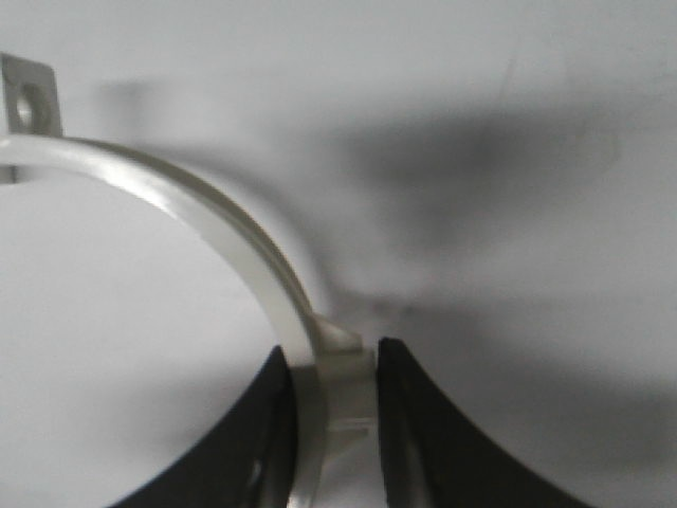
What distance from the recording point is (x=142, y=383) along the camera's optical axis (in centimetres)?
14.6

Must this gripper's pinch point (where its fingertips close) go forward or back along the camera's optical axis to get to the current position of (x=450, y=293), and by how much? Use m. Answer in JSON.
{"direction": "forward", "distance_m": 0.026}

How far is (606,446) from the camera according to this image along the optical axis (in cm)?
14.4

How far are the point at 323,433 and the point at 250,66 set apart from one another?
94 mm

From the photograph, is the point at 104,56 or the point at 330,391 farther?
the point at 104,56

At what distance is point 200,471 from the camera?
6.9 cm

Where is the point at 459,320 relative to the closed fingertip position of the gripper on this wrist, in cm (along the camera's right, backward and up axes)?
(3.1, -2.6, 1.1)

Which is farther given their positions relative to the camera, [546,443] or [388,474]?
[546,443]

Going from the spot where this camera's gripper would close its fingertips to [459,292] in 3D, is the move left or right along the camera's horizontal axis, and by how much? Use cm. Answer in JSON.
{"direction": "right", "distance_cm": 3.1}

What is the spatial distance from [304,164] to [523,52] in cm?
6.4

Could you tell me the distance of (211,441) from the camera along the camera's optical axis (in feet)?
0.25

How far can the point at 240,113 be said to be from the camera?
140 millimetres

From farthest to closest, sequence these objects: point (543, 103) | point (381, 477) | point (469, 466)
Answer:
1. point (543, 103)
2. point (381, 477)
3. point (469, 466)

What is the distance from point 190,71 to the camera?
0.14 meters

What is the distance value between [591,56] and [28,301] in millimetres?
165

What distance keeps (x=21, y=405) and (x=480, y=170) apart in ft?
0.47

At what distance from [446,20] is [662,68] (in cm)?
5.7

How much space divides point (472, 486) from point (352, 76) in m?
0.10

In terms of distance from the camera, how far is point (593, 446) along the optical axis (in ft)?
0.47

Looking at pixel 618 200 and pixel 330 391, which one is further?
pixel 618 200

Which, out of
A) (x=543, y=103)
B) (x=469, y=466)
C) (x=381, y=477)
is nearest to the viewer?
(x=469, y=466)

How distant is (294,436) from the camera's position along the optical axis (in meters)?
0.08

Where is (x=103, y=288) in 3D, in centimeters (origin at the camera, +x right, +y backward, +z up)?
(-6.4, -14.4, -1.3)

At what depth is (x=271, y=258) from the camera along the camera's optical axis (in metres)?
0.10

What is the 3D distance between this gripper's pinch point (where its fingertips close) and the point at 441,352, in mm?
38

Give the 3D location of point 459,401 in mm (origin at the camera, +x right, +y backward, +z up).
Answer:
(34, -145, -44)

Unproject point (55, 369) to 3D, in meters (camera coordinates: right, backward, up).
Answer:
(-0.078, -0.147, -0.036)
